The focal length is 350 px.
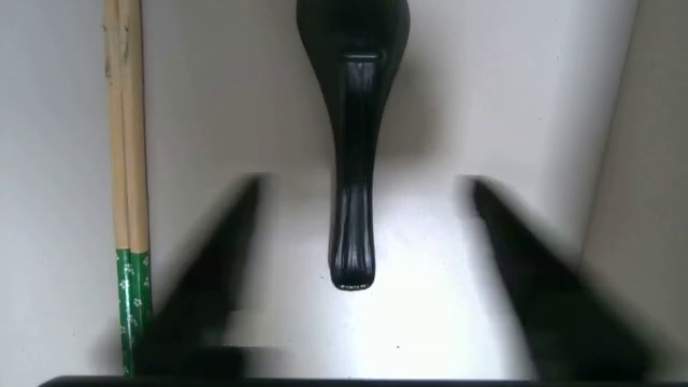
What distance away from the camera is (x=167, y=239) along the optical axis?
17.0 centimetres

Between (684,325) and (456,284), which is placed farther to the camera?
(456,284)

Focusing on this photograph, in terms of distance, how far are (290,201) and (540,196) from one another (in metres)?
0.13

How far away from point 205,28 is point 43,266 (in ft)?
0.45

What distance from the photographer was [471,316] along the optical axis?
0.20 metres

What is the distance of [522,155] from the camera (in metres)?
0.17

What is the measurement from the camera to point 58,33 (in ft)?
0.47

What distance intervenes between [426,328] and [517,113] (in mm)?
124

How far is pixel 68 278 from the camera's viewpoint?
0.17 m

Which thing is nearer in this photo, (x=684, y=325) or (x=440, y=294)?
(x=684, y=325)

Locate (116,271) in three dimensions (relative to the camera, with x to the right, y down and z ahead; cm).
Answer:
(-11.2, 3.9, 17.3)

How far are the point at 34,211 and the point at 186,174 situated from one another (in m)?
0.07

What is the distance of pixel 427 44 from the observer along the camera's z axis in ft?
0.51

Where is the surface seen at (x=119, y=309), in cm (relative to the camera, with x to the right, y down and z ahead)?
(-10.9, 5.6, 17.0)

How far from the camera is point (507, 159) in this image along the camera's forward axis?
0.567 ft

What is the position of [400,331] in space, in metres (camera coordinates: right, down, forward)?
(0.033, 0.078, 0.197)

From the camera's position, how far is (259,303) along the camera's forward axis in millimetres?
185

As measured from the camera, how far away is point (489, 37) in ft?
0.51

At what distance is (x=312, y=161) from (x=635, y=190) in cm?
15.1
